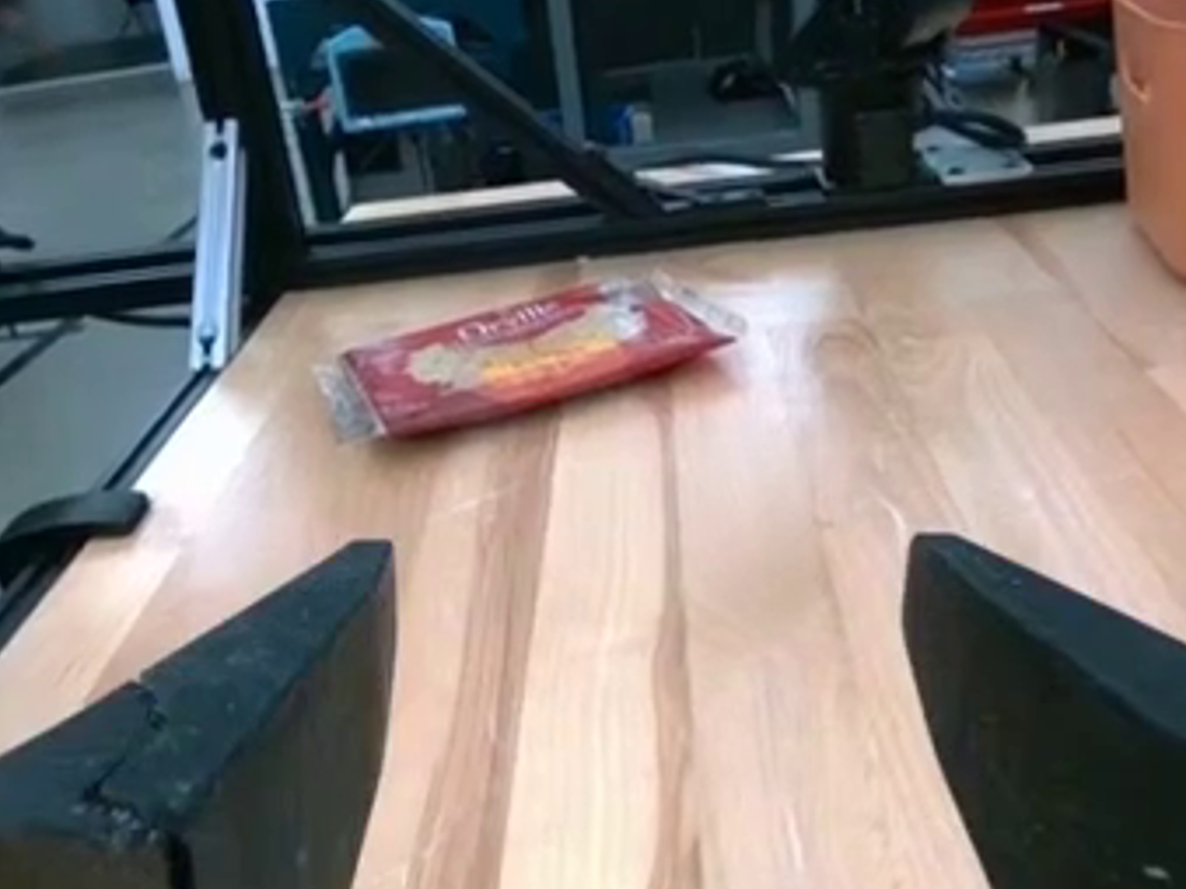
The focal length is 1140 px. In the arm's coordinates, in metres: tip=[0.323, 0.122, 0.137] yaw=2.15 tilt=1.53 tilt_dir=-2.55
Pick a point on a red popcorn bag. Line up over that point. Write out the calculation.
Red popcorn bag: at (505, 362)
Spot straight below the gripper: below the image
Offset right in the image ≈ -0.050 m
Offset up in the image ≈ 0.367 m
Image right, in the arm's axes = (cos(yaw), sin(yaw)) = (cos(2.15), sin(2.15)) = (-0.547, 0.837)
Image up, in the arm's axes = (-sin(yaw), cos(yaw)) = (-0.837, -0.547)
Move = offset right × image right + offset up × image up = -0.050 × (-0.547, 0.837) + 0.367 × (-0.837, -0.547) = (-0.280, -0.243) m
New position = tip + move = (0.323, 0.122) + (-0.280, -0.243) = (0.043, -0.121) m
Distance to move = √((-0.280)² + (-0.243)²) = 0.371 m
Already lined up (within 0.02 m)? 0.371 ≥ 0.02, so no
